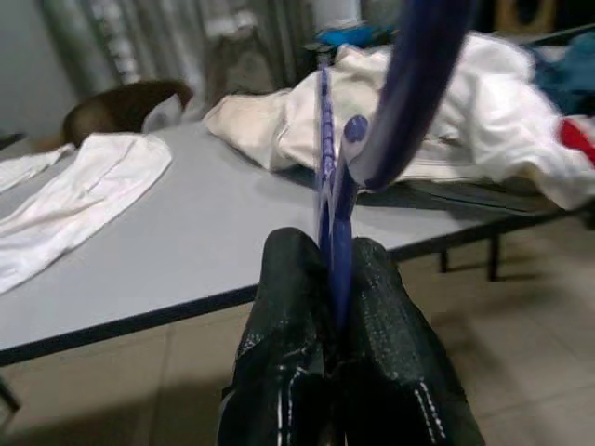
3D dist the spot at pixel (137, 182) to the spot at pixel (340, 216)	52.9 cm
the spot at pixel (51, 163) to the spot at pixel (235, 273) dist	67.3 cm
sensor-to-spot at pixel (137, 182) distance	54.0 cm
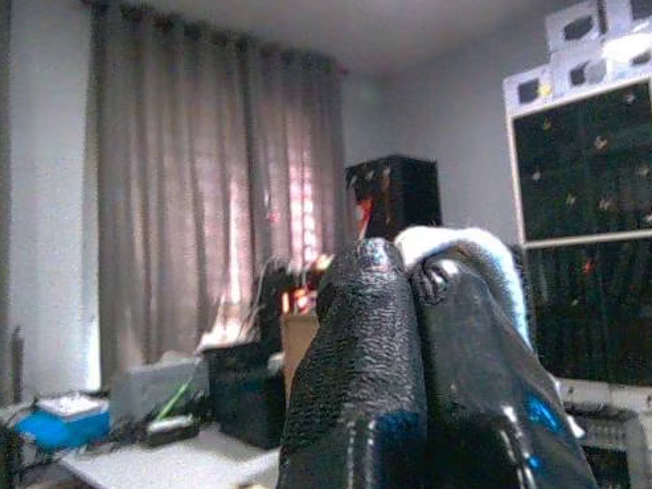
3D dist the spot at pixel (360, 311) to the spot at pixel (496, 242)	3.5 cm
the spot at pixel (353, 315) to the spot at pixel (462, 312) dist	1.5 cm
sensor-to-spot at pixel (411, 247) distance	9.2 cm
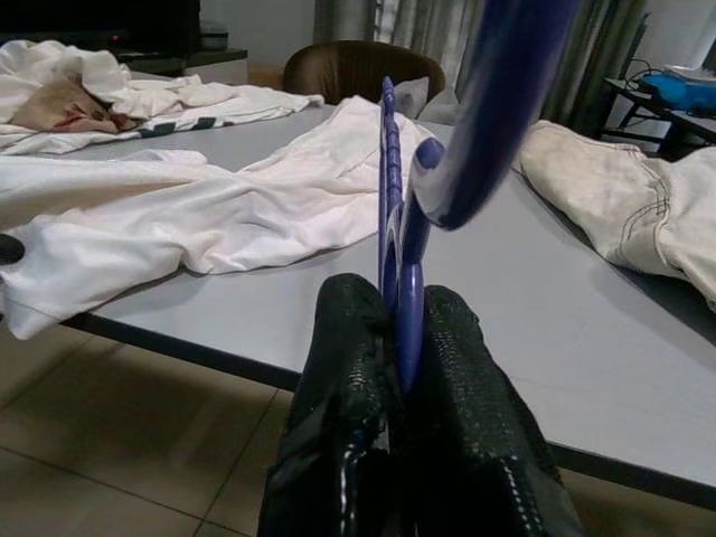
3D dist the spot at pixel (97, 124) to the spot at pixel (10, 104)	8.5 cm
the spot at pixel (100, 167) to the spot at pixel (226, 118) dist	35.9 cm
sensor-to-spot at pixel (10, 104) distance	48.7 cm
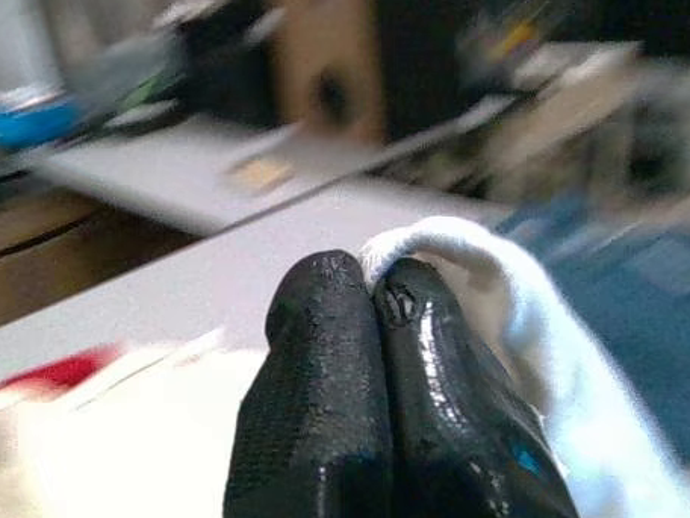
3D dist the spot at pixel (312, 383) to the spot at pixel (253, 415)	0.7 cm
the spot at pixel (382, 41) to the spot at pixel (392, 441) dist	88.0 cm
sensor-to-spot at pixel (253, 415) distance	6.5 cm
